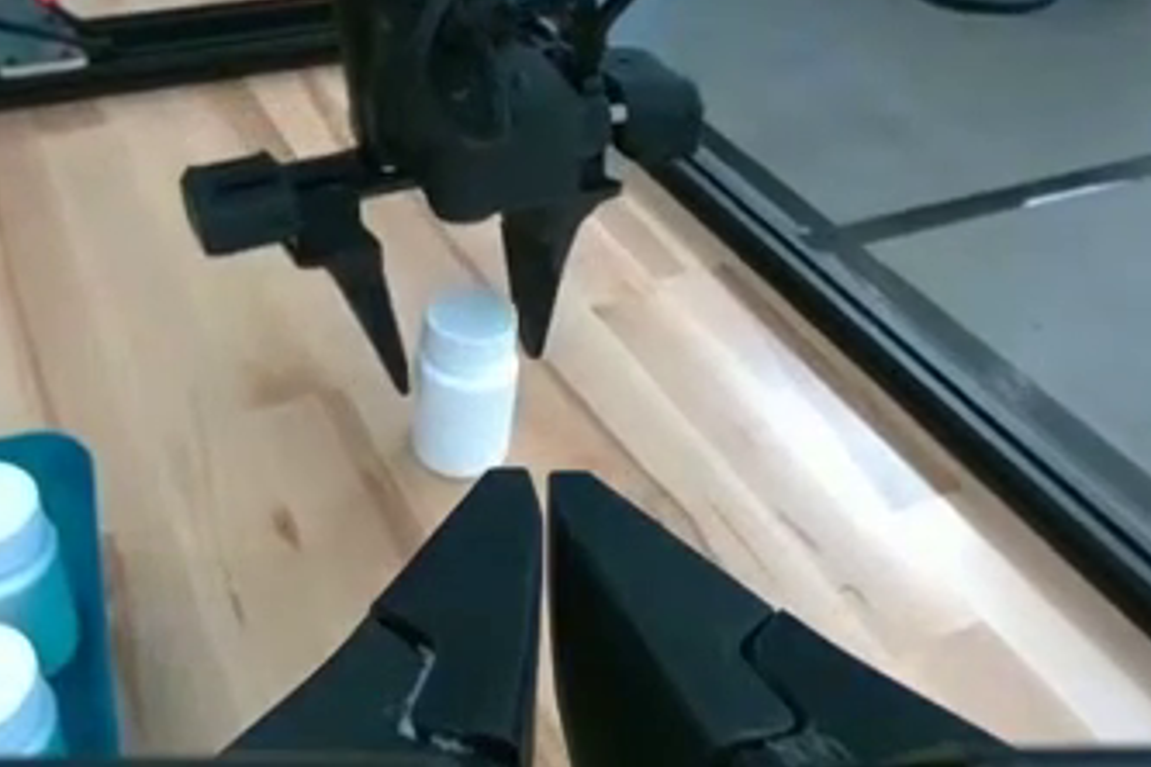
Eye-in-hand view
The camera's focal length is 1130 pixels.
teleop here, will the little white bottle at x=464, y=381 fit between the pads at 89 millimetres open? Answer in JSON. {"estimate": true}
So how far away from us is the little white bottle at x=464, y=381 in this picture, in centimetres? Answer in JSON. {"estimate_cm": 42.6}
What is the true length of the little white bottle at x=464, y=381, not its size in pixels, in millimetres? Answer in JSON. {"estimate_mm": 79}
